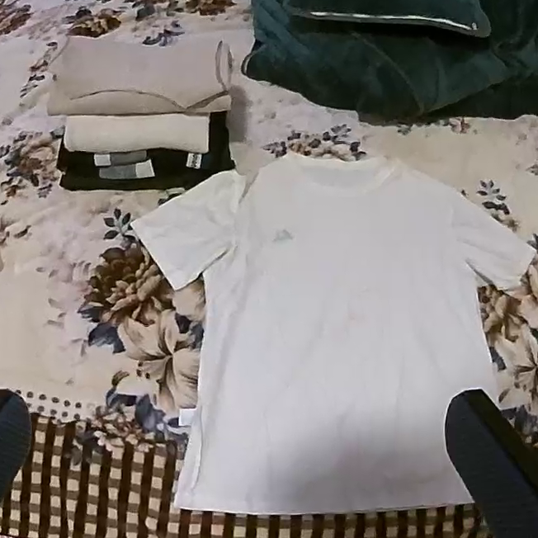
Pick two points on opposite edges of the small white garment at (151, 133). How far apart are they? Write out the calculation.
Real span ≈ 20.8 cm
Endpoints: (64, 133), (209, 133)
Apparent span = 209 - 64 = 145 px
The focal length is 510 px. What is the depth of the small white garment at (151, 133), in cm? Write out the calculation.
Depth = focal length * real span / apparent span = 510 * 20.8 / 145 = 73.2 cm
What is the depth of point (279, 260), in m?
0.678
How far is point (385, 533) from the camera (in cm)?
48.3
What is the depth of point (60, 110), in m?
0.668
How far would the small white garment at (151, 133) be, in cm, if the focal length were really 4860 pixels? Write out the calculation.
Depth = focal length * real span / apparent span = 4860 * 20.8 / 145 = 697.2 cm
